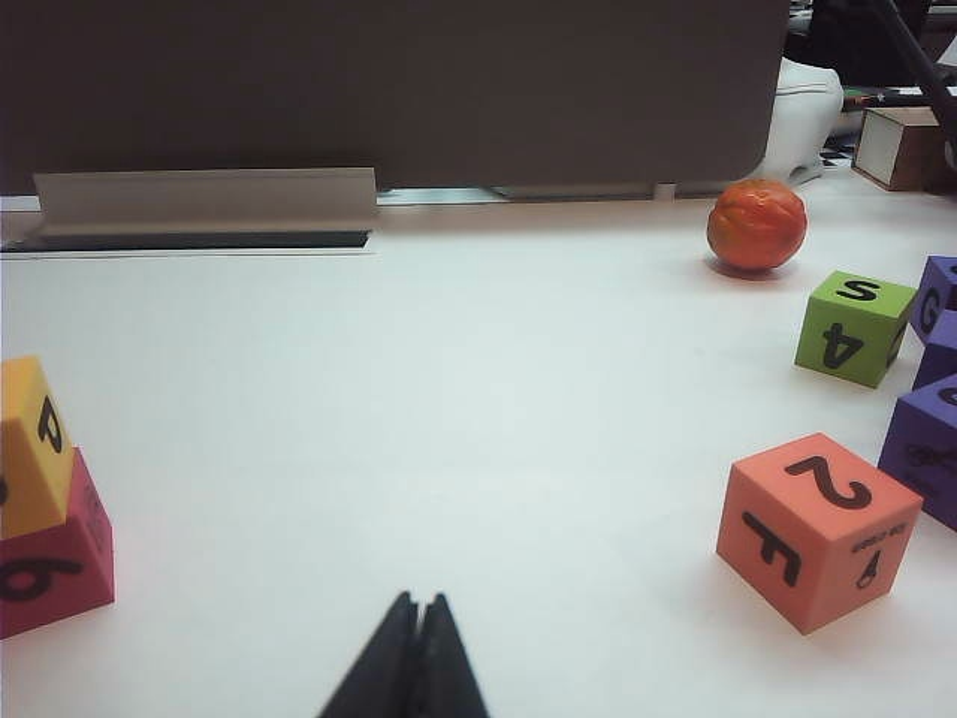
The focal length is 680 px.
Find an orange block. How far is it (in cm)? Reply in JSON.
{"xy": [815, 522], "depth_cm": 25.2}
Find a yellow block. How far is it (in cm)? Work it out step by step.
Position in the image: (38, 449)
Edges: (36, 358), (36, 530)
Apparent size = 530 − 358 = 172 px
Physical size ≈ 6.8 cm
Depth = focal length × physical size / apparent size = 680 × 6.8 / 172 = 26.9 cm
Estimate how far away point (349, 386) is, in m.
0.441
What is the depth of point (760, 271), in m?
0.590
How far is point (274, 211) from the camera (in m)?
0.741
